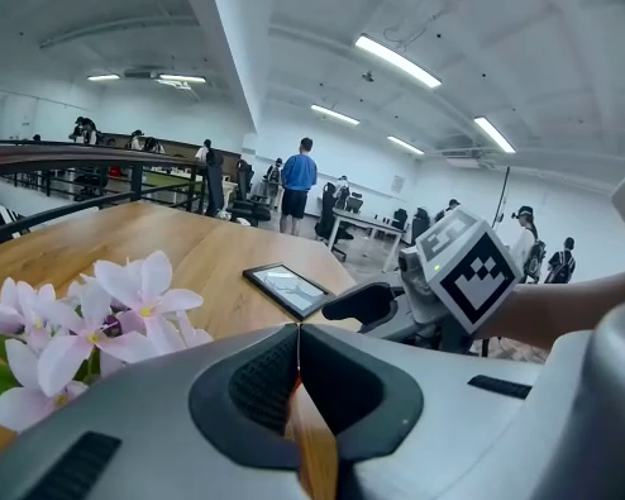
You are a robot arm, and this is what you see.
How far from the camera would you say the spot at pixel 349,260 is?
The camera is 3441 millimeters from the spot at pixel 349,260.
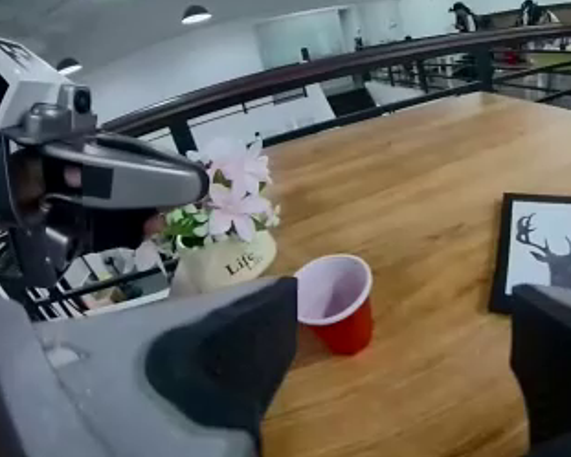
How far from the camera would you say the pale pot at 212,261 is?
The camera is 375 millimeters from the pale pot at 212,261.
